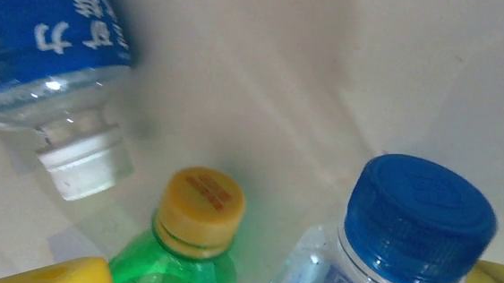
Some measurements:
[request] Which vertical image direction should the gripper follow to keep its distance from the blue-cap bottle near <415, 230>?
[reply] down
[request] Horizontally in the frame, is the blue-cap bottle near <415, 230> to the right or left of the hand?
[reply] right
